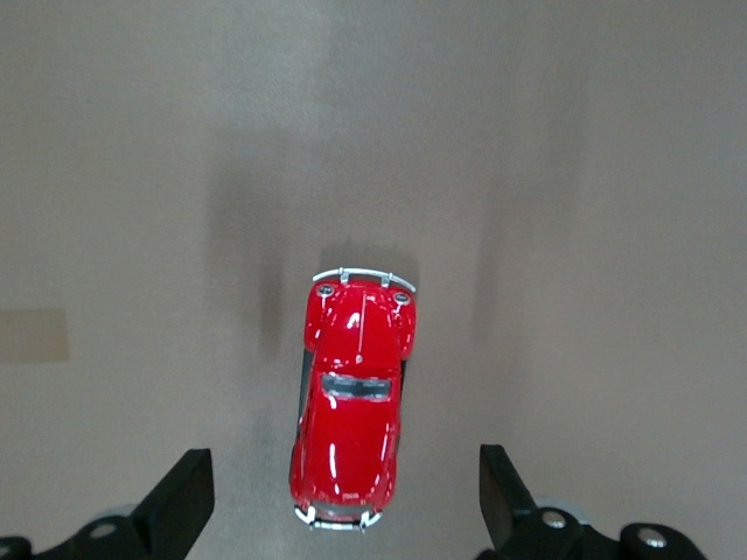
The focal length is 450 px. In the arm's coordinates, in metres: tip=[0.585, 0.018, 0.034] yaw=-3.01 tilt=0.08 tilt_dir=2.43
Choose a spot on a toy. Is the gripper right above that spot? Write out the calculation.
Toy: pixel (350, 403)
Where the gripper would land: (348, 443)
Error right in the picture: about 0.001 m
Error up in the picture: about 0.016 m
Picture right, in the arm's axes = (cos(yaw), sin(yaw)) = (cos(-3.01), sin(-3.01)) = (-0.991, -0.131)
Picture up, in the arm's axes = (-sin(yaw), cos(yaw)) = (0.131, -0.991)
Move = error right * picture right + error up * picture up = 0.001 * (-0.991, -0.131) + 0.016 * (0.131, -0.991) = (0.001, -0.016) m
Target = tip + move = (0.585, 0.018) + (0.001, -0.016) = (0.586, 0.002) m
Length of the move = sqrt(0.001^2 + (-0.016)^2) = 0.016 m
Lined up (within 0.02 m)? 0.016 < 0.02, so yes
